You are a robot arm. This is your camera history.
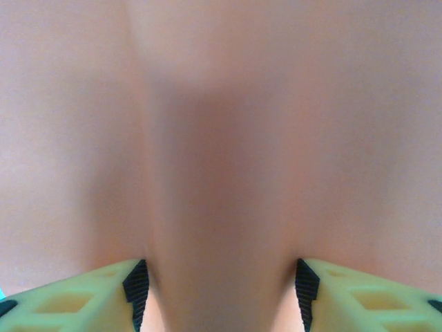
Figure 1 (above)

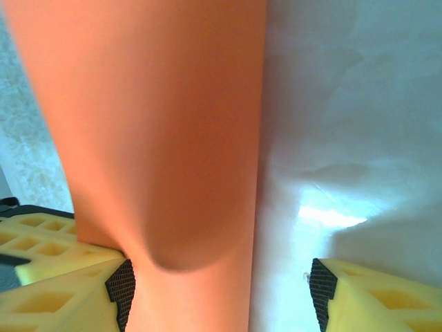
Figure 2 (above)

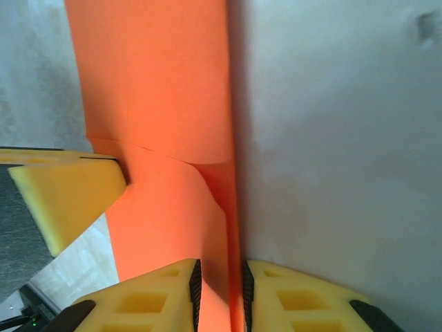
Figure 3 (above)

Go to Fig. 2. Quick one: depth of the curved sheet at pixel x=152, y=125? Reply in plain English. Roughly 89 millimeters.
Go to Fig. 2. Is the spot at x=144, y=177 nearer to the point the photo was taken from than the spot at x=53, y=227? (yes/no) yes
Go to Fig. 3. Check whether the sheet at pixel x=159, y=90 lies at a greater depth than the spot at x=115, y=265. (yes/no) no
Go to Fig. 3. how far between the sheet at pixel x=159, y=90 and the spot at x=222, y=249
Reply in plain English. Estimated: 58 millimeters.
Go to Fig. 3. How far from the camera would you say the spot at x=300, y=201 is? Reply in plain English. Roughly 73 millimeters.
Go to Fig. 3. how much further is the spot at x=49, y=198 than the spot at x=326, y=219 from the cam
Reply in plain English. Looks like 25 millimeters.
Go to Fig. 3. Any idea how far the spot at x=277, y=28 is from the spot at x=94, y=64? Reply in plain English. It comes to 87 millimeters.
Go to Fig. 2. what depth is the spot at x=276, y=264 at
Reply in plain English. It's about 115 millimeters away.
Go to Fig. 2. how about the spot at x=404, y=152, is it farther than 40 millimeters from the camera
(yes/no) yes
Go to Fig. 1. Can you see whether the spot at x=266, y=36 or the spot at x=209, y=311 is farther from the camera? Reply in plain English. The spot at x=209, y=311 is further.
